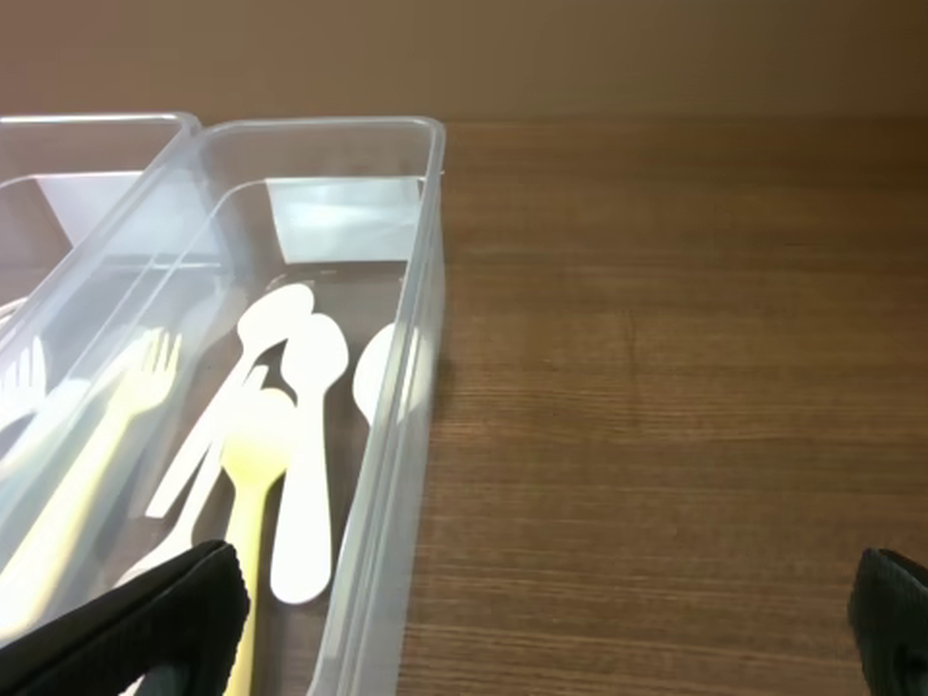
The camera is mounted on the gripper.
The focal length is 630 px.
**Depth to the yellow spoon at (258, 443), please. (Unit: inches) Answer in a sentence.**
From the lens, the yellow spoon at (258, 443) is about 11in away.

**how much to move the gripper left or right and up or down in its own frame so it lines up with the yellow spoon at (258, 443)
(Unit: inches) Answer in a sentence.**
The in-plane displacement from the gripper axis to the yellow spoon at (258, 443) amounts to 5in to the left and 4in down.

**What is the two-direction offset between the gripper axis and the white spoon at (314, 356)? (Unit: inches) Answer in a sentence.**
To center the white spoon at (314, 356) on the tool axis, the gripper moves 5in to the left and 3in down.

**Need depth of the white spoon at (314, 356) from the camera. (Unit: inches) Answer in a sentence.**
Relative to the camera, the white spoon at (314, 356) sits at a depth of 13in.

